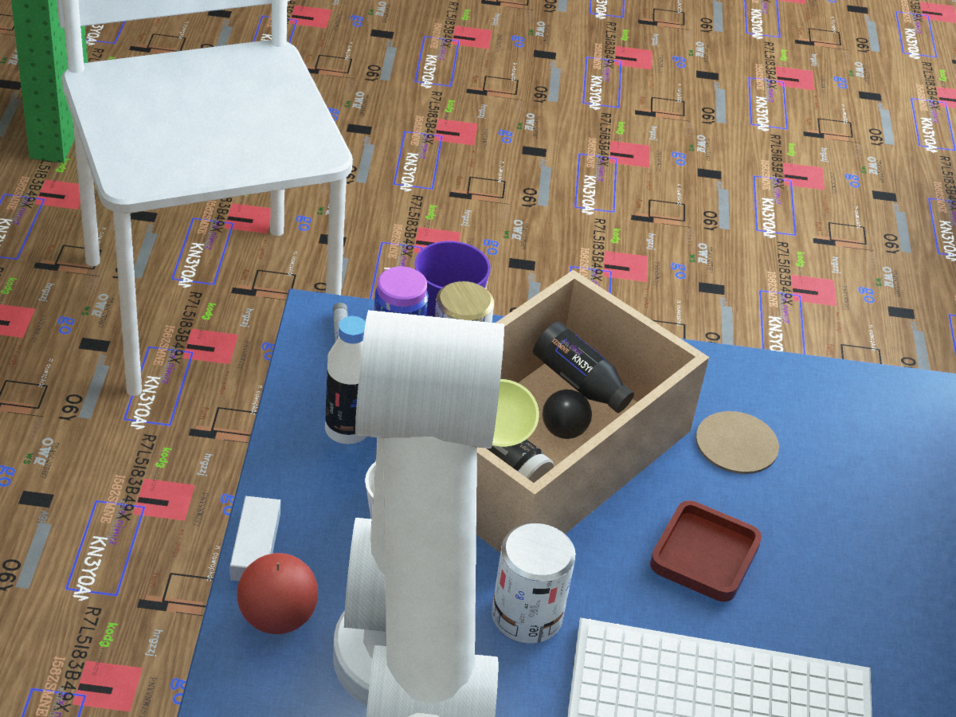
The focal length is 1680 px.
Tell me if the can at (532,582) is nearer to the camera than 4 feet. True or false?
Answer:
false
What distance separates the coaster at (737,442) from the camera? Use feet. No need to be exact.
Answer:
Looks like 6 feet.
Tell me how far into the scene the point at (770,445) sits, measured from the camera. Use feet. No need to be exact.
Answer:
6 feet, roughly.
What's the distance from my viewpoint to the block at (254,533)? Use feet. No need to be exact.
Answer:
The depth is 6 feet.
